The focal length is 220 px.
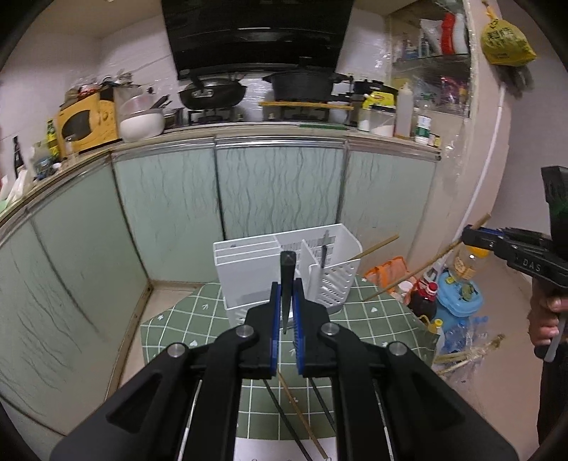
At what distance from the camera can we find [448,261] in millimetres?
803

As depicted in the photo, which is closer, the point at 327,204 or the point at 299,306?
the point at 299,306

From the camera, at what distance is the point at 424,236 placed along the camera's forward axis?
88.3cm

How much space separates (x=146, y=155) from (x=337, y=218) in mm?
779

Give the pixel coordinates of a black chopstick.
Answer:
(287, 270)

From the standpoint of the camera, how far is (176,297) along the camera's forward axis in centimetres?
101.4

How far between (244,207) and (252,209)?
0.113ft

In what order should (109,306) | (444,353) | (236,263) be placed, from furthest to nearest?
(444,353) > (109,306) > (236,263)

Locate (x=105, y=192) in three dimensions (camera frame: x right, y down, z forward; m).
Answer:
(-0.695, -0.169, 0.624)

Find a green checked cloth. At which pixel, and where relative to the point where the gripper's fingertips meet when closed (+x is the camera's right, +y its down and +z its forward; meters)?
(199, 319), offset (-0.183, 0.146, 0.292)

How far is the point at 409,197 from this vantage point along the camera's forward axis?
81.2cm

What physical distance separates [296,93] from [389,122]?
1.318 feet

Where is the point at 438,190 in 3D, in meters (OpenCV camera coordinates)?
(0.668, -0.199, 0.759)

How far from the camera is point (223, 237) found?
870mm

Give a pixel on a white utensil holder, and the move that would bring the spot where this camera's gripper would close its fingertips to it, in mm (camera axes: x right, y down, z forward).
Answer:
(245, 277), offset (-61, 30, 206)

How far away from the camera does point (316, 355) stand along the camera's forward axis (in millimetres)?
69

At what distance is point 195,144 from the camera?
2.153 ft

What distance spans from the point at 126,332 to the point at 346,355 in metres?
1.04

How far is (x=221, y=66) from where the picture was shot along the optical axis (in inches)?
35.50

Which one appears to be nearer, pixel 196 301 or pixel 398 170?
pixel 196 301
